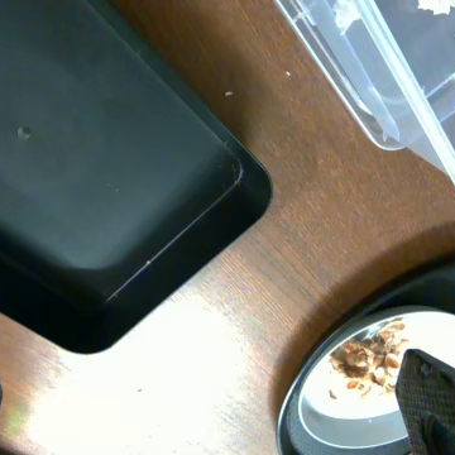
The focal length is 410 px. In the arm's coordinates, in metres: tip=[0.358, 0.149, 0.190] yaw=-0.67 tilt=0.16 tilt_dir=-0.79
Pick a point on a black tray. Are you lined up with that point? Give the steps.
Black tray: at (14, 149)
Going straight down, the gripper lands at: (154, 141)
Error right in the picture ~ -0.091 m
Error up in the picture ~ -0.002 m
Picture right, in the arm's axes = (cos(yaw), sin(yaw)) = (cos(-0.67), sin(-0.67)) = (0.784, -0.621)
Picture up, in the arm's axes = (-sin(yaw), cos(yaw)) = (0.621, 0.784)
Move = error right * picture right + error up * picture up = -0.091 * (0.784, -0.621) + (-0.002) * (0.621, 0.784) = (-0.073, 0.055) m
New position = tip + move = (0.358, 0.149) + (-0.073, 0.055) = (0.285, 0.204) m
Distance to move = sqrt((-0.073)**2 + 0.055**2) = 0.091 m
Lined up (within 0.02 m)? 0.091 >= 0.02, so no
